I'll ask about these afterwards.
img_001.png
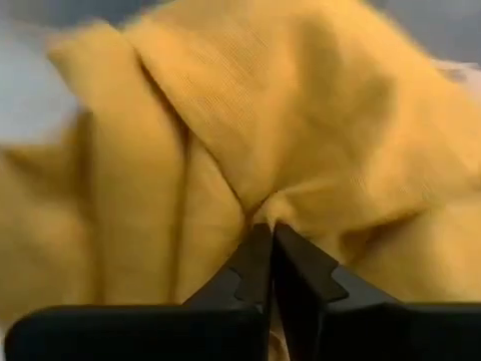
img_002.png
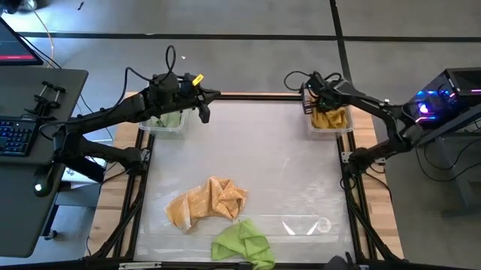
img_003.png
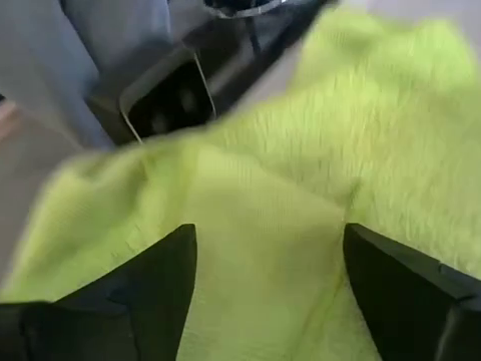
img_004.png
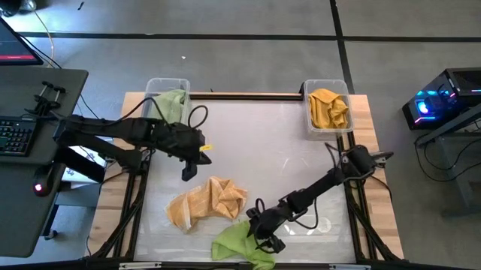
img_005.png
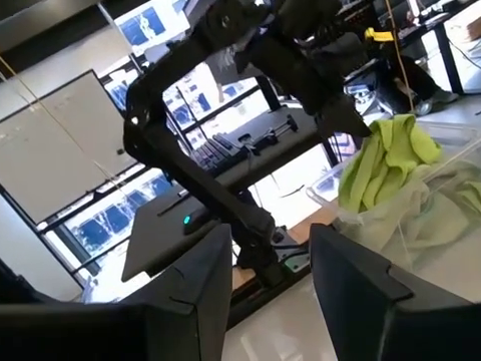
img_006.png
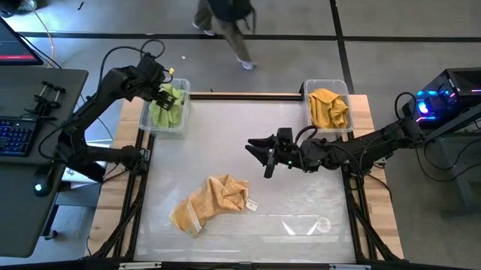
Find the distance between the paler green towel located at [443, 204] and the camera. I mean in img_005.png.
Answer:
The depth is 49.6 centimetres.
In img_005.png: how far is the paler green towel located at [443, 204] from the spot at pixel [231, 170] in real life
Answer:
Somewhere around 57.7 centimetres.
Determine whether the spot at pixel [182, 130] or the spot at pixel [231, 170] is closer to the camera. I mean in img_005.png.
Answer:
The spot at pixel [231, 170] is closer to the camera.
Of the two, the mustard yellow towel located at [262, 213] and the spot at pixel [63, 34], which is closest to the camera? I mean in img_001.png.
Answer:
Should be the mustard yellow towel located at [262, 213].
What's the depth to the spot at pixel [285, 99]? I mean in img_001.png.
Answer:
11.1 centimetres, roughly.
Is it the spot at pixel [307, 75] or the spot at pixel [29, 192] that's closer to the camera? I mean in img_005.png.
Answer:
That's the spot at pixel [307, 75].
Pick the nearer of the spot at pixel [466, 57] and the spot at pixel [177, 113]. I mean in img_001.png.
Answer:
The spot at pixel [177, 113] is closer.
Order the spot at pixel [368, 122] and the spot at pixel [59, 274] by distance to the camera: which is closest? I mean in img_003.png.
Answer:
The spot at pixel [59, 274] sits closer.
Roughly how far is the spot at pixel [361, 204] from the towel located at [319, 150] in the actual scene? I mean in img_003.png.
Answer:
Straight line: 2.8 centimetres.
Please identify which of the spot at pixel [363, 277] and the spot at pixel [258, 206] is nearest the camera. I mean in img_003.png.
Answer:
Going with the spot at pixel [363, 277].
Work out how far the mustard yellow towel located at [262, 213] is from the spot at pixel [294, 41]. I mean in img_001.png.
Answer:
approx 5.8 centimetres
